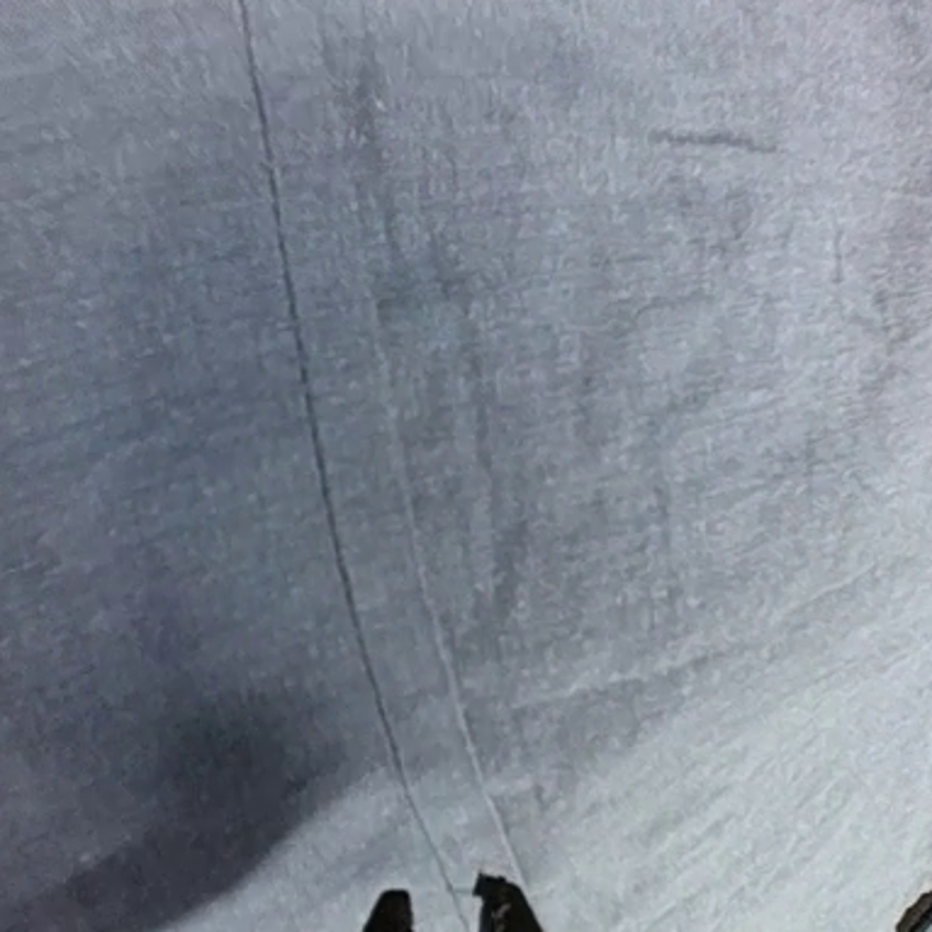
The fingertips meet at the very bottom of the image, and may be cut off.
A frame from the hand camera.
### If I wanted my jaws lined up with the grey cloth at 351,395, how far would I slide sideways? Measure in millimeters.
12 millimetres to the left

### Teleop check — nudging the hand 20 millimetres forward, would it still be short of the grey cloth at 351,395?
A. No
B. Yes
B

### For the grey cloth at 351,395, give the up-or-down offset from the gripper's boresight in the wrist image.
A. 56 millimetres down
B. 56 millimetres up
B

